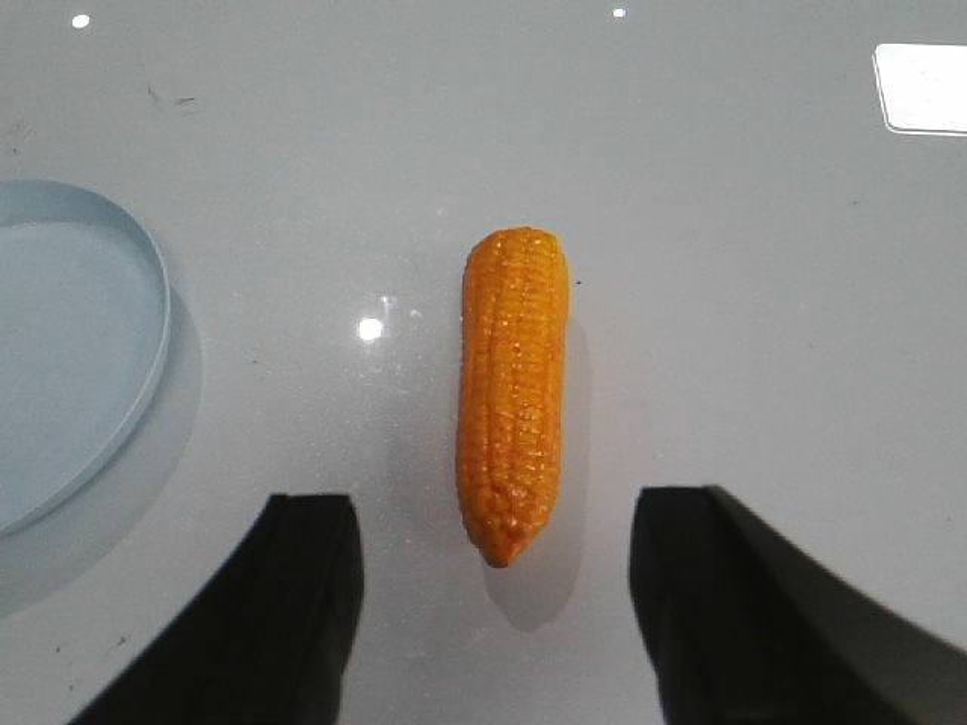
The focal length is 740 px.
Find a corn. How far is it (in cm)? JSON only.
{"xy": [515, 390], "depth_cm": 27.1}
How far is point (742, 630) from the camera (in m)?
0.084
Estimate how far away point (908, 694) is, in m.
0.067
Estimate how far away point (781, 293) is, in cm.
33.0
